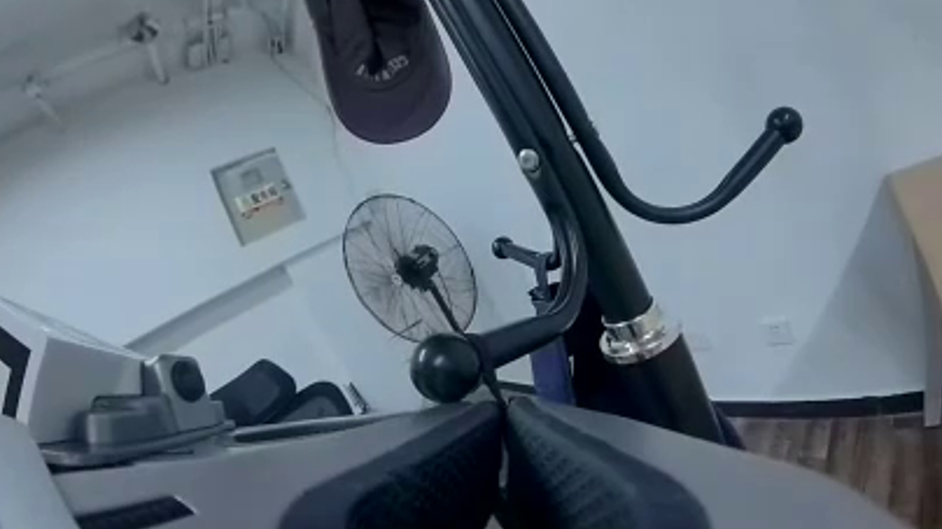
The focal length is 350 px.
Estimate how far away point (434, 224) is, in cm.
206.9
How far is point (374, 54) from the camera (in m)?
0.409
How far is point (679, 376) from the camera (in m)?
0.204
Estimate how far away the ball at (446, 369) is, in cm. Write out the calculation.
Actual size ≈ 2.4 cm
Edge pixels: (411, 369), (481, 369)
Apparent size = 481 - 411 = 70 px
Depth = focal length × actual size / apparent size = 350 × 2.4 / 70 = 12.0 cm
